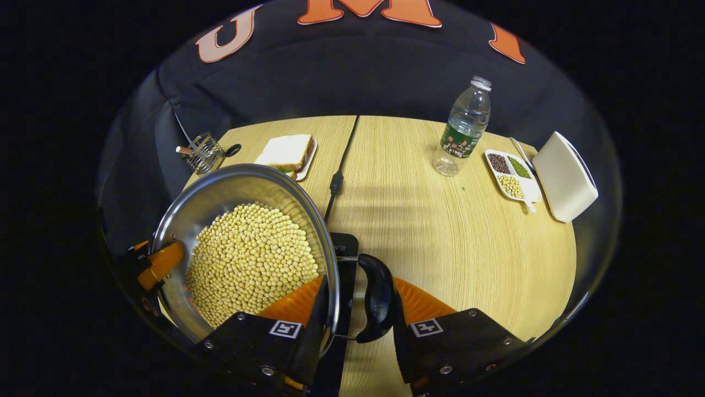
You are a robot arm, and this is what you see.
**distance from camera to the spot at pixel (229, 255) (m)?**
0.190 meters, roughly.

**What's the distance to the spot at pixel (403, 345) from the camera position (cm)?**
Roughly 6.0 centimeters.

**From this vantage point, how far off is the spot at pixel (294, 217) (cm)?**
About 20.3 centimeters from the camera.

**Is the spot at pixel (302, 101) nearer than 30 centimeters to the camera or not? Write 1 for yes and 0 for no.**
0

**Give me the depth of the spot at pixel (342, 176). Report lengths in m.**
It's 0.325 meters away.

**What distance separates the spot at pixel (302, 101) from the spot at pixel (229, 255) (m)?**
I get 0.543 meters.

